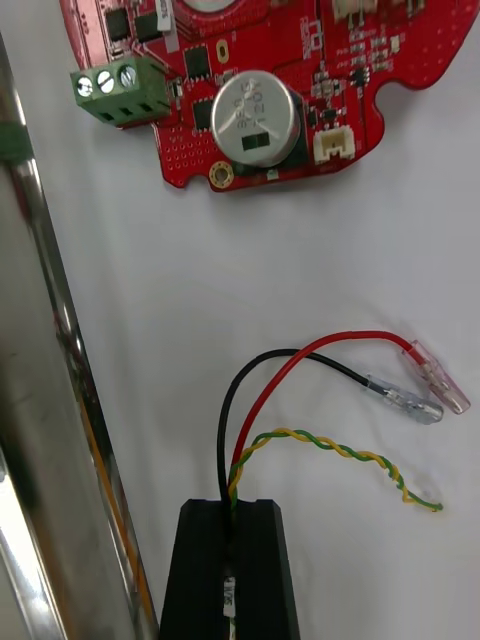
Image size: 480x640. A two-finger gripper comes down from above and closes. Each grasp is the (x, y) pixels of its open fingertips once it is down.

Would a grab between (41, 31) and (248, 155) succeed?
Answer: No

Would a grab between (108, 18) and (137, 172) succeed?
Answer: Yes

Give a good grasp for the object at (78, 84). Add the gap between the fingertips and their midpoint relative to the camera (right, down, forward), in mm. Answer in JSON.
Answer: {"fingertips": [[112, 18], [148, 169]], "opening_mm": 32, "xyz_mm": [-23, -50, 89]}

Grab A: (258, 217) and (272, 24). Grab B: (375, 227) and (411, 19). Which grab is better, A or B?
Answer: A

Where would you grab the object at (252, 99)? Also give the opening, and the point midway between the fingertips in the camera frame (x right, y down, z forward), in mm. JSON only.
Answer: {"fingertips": [[212, 205], [328, 39]], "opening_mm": 39, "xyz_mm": [7, -40, 83]}

